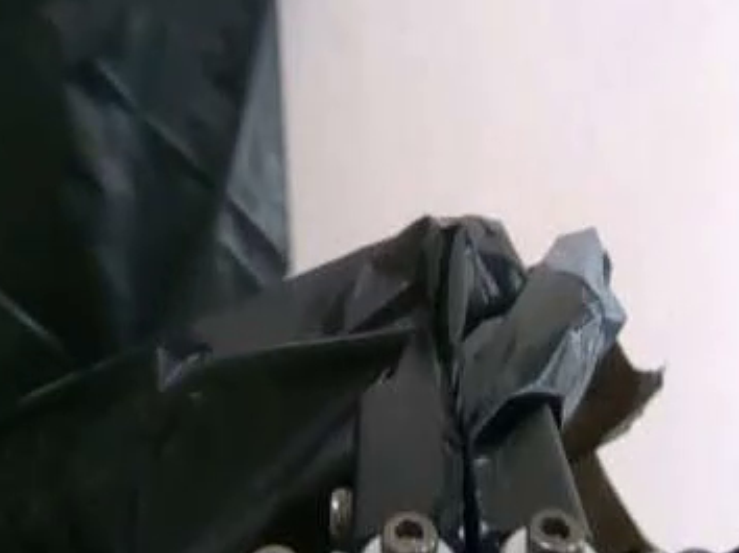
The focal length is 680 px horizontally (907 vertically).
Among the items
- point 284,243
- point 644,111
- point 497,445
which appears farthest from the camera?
point 644,111

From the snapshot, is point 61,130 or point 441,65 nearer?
point 61,130

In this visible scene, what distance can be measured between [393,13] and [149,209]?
189 mm

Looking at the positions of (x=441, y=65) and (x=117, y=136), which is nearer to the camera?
(x=117, y=136)

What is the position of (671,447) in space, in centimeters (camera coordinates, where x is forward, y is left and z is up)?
(66.3, -30.5, -12.9)

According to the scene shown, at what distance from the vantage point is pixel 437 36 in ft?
1.584

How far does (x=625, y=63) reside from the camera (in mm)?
549

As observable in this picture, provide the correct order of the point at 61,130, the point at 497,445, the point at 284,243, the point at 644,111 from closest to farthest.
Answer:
the point at 497,445 → the point at 61,130 → the point at 284,243 → the point at 644,111

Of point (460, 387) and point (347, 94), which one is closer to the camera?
point (460, 387)

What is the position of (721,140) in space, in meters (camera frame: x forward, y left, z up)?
(0.595, -0.310, 0.089)

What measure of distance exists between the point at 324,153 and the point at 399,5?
90 millimetres

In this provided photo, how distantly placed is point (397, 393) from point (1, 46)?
1.027 ft

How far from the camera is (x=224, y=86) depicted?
1.355ft

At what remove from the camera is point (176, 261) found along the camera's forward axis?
15.99 inches

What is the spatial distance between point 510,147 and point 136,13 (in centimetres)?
28.1

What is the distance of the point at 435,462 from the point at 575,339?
0.039 m

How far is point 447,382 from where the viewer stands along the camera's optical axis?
12.3 cm

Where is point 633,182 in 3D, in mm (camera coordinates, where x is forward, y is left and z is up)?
(580, -227, 59)

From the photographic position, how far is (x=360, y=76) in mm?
463

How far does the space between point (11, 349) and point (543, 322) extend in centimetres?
33.9

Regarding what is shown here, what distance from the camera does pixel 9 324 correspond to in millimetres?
373

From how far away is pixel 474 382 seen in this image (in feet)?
0.396

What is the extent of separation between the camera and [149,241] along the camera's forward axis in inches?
15.66
